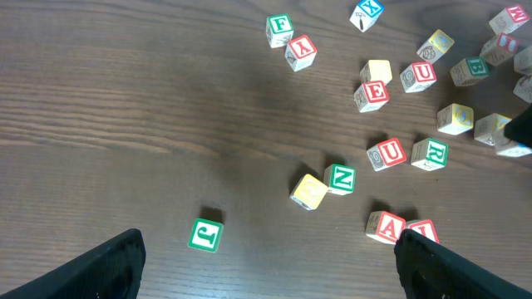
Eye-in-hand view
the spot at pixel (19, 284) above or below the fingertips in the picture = below
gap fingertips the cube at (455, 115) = 36.4 centimetres
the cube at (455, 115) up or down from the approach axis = down
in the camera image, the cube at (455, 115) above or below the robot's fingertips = above
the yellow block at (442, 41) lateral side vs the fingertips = right
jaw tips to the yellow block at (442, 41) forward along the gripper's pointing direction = 34.1 centimetres
